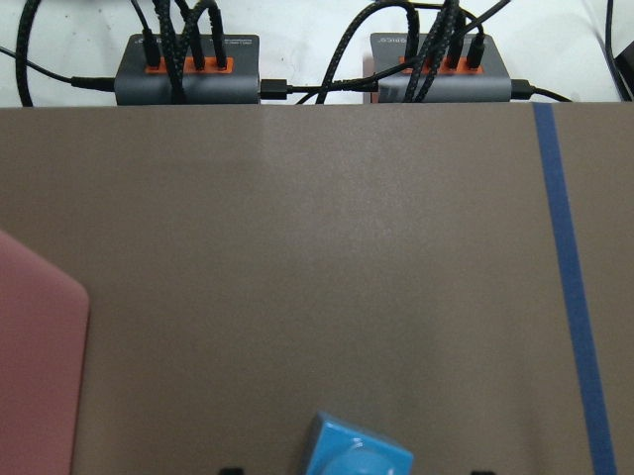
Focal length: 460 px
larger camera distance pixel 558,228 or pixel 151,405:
pixel 558,228
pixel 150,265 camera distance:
19.9 cm
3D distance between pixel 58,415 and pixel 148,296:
5.5 cm
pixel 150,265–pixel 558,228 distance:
18.7 cm
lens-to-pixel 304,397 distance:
18.8 cm
